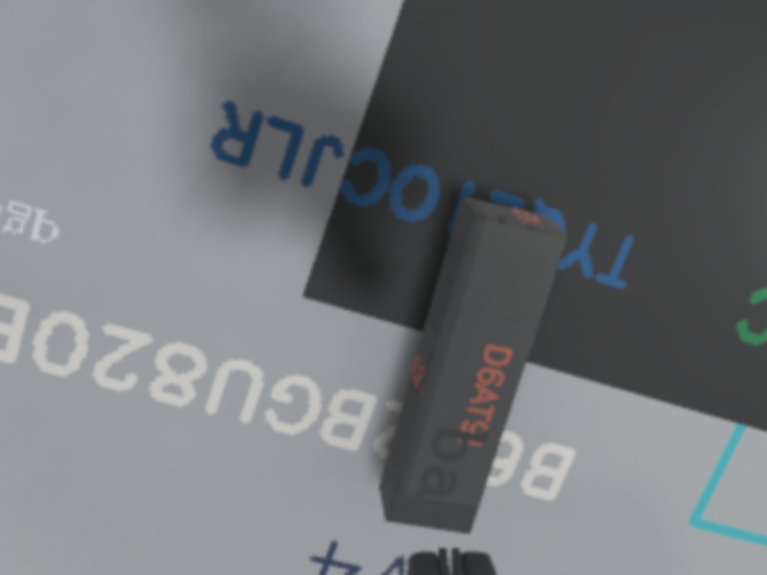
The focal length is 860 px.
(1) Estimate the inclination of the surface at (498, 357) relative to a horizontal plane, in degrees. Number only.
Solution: 0
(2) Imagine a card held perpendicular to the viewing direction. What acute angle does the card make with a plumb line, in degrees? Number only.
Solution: 70
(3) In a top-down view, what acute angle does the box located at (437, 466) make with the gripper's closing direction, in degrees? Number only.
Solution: 76
